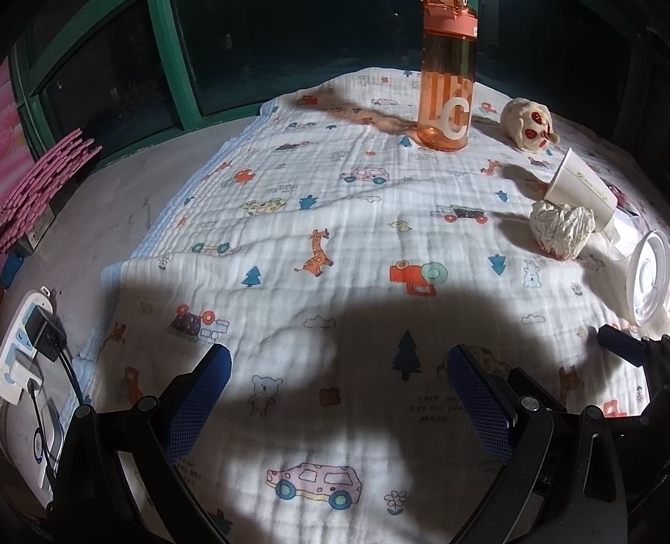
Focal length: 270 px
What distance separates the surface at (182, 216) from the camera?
270 mm
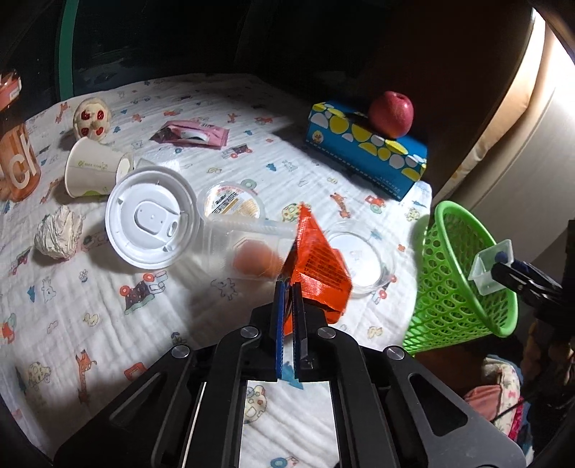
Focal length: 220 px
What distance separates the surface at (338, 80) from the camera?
545 mm
